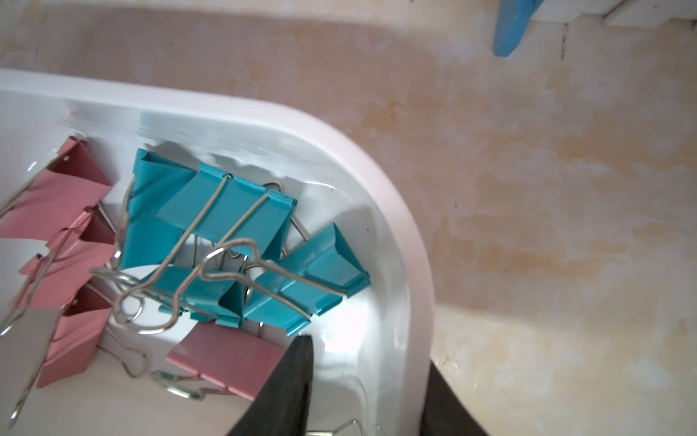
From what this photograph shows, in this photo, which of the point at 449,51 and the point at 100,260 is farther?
the point at 100,260

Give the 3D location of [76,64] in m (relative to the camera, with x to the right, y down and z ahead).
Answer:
(-0.168, -0.087, 0.150)

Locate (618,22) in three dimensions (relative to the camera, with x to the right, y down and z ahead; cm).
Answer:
(11.6, -7.7, 10.4)

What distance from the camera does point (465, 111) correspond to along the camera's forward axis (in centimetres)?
12.0

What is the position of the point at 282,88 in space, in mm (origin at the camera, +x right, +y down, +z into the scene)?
(-35, -64, 133)

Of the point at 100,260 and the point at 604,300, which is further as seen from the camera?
the point at 100,260

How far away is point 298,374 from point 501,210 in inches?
4.46

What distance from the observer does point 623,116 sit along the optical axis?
4.36 inches

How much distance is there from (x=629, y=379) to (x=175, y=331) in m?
0.25

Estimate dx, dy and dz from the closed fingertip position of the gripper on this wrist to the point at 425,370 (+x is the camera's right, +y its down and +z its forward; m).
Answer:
(0.020, -0.012, -0.030)

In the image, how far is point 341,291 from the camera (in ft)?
0.41

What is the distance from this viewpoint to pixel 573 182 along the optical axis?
11.6 centimetres

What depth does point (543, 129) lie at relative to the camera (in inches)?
4.56

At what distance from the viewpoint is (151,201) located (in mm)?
132

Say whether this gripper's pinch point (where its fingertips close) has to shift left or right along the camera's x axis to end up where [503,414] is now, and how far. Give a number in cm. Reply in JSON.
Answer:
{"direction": "right", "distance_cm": 8.1}

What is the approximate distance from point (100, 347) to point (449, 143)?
9.66 inches

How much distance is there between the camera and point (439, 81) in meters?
0.12

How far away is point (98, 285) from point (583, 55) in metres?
0.29

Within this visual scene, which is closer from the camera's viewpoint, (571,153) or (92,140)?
(571,153)

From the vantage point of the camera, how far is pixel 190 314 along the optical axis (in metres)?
0.14

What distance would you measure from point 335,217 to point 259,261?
0.04m

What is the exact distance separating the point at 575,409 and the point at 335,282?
13.5cm

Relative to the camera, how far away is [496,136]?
0.12m

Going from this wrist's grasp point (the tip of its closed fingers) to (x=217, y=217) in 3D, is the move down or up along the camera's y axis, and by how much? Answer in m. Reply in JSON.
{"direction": "up", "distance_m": 0.050}

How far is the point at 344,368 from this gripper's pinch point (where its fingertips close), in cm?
5.3
